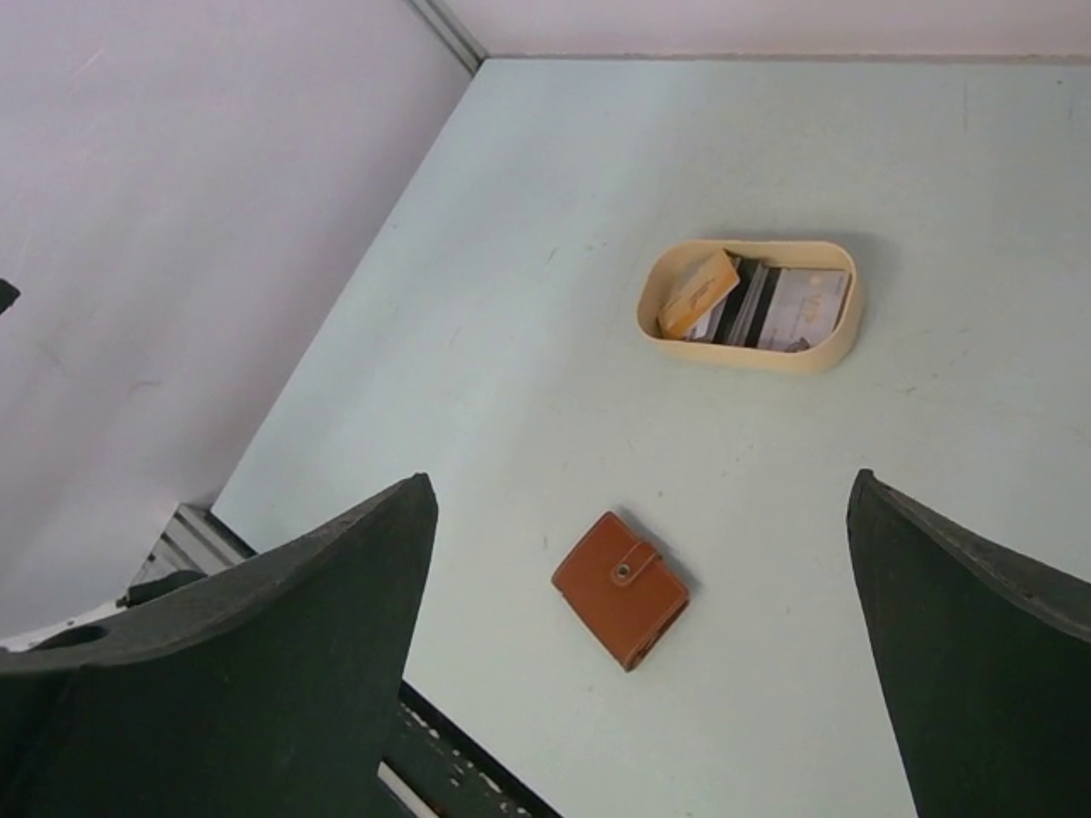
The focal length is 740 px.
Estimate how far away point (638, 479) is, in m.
0.63
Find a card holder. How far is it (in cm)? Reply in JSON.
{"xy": [628, 597], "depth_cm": 56.6}
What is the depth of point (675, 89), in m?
0.81
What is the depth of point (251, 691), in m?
0.08
